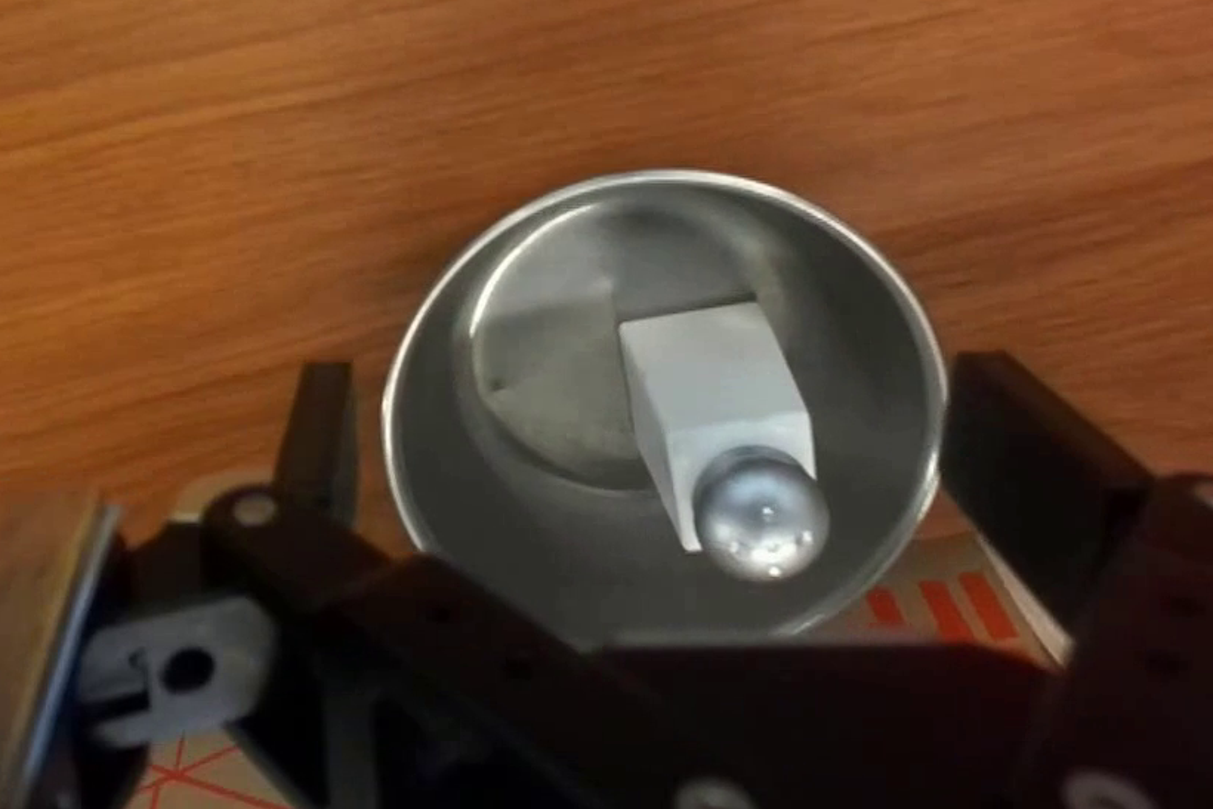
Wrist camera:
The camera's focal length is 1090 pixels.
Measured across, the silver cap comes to 2.6 cm.
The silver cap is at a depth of 21.3 cm.
